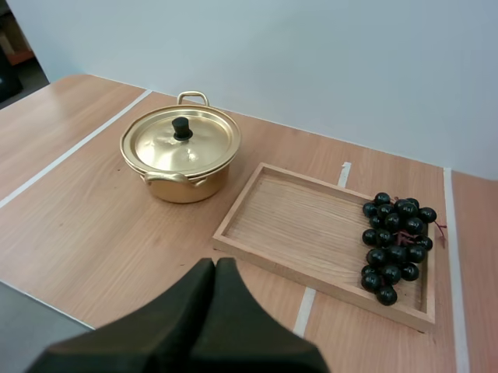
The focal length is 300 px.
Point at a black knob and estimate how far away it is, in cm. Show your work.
Pixel: (183, 128)
Opposite edges: (180, 116), (183, 139)
Size in pixels = sqrt((183 - 180)**2 + (139 - 116)**2) = 23 px
True size ~ 3.2 cm
Distance from the camera = focal length * true size / size in pixels = 300 * 3.2 / 23 = 41.7 cm
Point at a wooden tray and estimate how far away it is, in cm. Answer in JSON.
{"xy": [299, 228], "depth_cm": 40.9}
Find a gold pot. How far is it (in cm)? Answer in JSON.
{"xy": [180, 152], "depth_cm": 40.9}
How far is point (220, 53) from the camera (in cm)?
54.4
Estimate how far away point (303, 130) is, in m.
0.584
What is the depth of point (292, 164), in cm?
51.3
